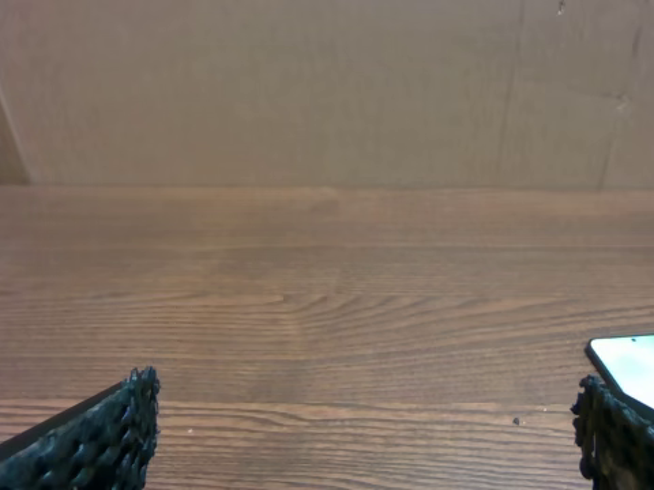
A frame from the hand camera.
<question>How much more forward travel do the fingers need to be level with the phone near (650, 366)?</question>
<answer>It's 175 mm.</answer>
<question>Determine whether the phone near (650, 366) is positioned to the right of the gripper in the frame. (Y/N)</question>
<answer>Y</answer>
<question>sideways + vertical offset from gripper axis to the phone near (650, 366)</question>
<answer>It's 201 mm to the right and 145 mm down in the gripper's frame.</answer>
